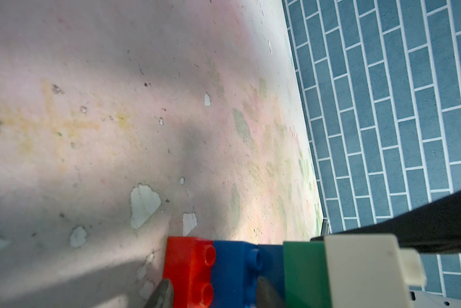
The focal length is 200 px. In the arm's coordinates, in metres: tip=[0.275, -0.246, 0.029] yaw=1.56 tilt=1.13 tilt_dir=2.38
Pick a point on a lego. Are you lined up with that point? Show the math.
Lego: at (190, 253)
Where the gripper would land if lowered vertically: (214, 280)
Offset right in the image ≈ -0.009 m
Offset up in the image ≈ 0.012 m
Image right, in the arm's axes = (cos(yaw), sin(yaw)) = (cos(1.56), sin(1.56)) = (0.011, 1.000)
Image up, in the arm's axes = (-sin(yaw), cos(yaw)) = (-1.000, 0.011)
Move = offset right · image right + offset up · image up = -0.009 · (0.011, 1.000) + 0.012 · (-1.000, 0.011) = (-0.012, -0.009) m
New position = tip + move = (0.275, -0.246) + (-0.012, -0.009) = (0.263, -0.255) m
Distance to move = √((-0.012)² + (-0.009)²) = 0.015 m
Lined up (within 0.02 m)? 0.015 < 0.02, so yes
